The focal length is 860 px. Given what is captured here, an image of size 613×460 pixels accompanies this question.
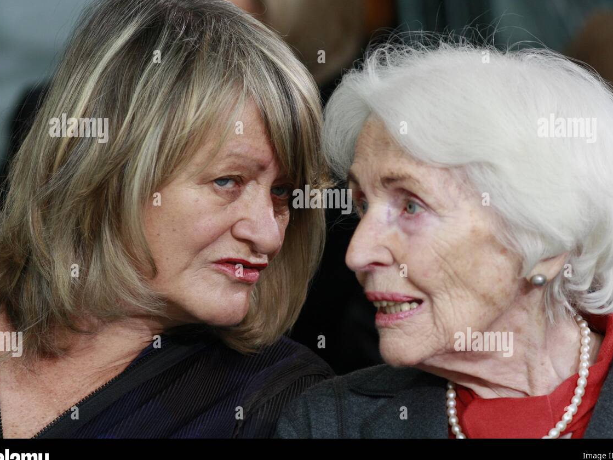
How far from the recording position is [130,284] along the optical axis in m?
2.23

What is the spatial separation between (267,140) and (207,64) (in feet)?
0.82

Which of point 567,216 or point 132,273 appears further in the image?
point 132,273

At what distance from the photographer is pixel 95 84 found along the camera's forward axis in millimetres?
2288

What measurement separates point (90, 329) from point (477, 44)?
1319 mm

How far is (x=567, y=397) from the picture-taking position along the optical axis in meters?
1.95

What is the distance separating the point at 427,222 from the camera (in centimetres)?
190

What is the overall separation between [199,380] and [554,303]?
3.21 feet

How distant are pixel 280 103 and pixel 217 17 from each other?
0.30 m

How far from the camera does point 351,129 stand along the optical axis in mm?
2130

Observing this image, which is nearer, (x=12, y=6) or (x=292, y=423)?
(x=292, y=423)

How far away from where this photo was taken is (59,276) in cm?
229

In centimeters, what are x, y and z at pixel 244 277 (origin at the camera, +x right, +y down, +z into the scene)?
(-17, 13, 230)

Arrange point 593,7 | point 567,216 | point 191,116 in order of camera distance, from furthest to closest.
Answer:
point 593,7 → point 191,116 → point 567,216

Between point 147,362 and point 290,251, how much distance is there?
546 millimetres

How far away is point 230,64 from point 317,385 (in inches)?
34.2

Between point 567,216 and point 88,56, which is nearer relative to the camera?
point 567,216

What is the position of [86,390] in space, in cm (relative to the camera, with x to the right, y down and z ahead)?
(-59, 43, 229)

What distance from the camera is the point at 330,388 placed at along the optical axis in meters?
2.21

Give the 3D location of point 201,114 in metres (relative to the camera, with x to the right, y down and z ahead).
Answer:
(-0.27, -0.29, 2.17)

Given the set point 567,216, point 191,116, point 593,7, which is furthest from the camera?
point 593,7

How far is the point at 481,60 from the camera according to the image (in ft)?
6.67

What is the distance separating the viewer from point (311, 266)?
2608mm
